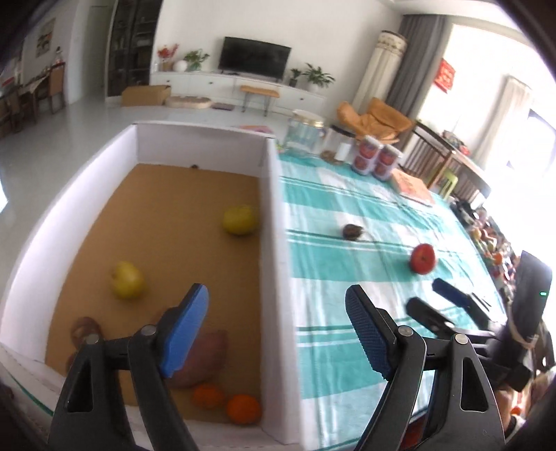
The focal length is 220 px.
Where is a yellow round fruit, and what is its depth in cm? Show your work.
Pixel: (240, 220)
Edges: (223, 223), (256, 217)
Apparent size = √((256 − 223)² + (223 − 217)²) = 34 px
Real size ≈ 5.0 cm
Distance = focal length × real size / apparent size = 220 × 5.0 / 34 = 32.4 cm
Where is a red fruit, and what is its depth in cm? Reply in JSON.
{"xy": [423, 259], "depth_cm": 35.8}
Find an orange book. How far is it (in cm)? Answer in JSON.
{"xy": [410, 187], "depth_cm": 63.7}
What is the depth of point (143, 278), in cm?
23.4
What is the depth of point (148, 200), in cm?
32.4
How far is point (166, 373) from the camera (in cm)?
5.7
